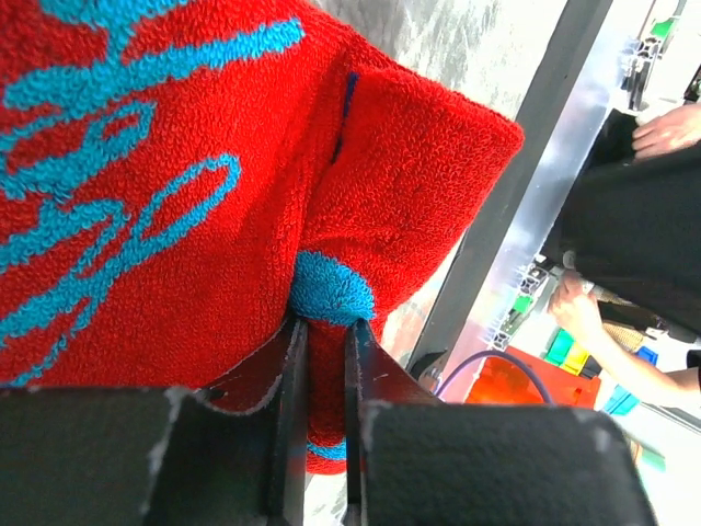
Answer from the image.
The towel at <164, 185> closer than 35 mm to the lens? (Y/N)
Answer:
N.
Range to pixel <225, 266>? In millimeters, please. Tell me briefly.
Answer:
The camera is 112 mm from pixel <225, 266>.
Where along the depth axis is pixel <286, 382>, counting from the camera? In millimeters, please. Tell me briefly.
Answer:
About 83 mm.
